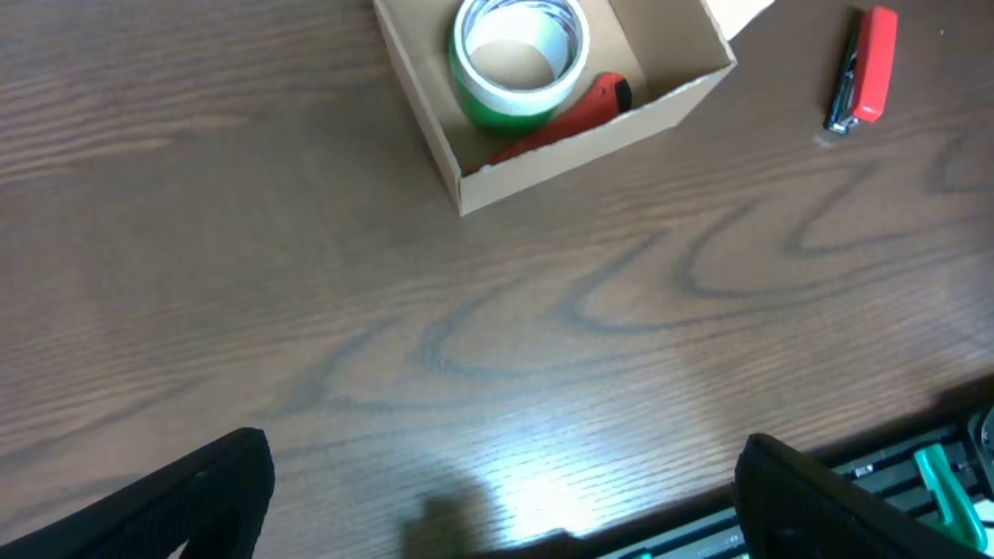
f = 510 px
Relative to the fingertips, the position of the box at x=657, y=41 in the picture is higher.
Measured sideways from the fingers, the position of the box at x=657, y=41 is 0.118 meters right.
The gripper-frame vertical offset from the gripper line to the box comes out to 0.068 meters up.
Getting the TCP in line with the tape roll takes 0.032 meters right and 0.079 meters up.
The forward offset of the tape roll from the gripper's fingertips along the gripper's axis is 0.339 meters.
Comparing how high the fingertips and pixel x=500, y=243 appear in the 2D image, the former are lower.
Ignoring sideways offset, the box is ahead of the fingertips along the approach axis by 0.349 meters.
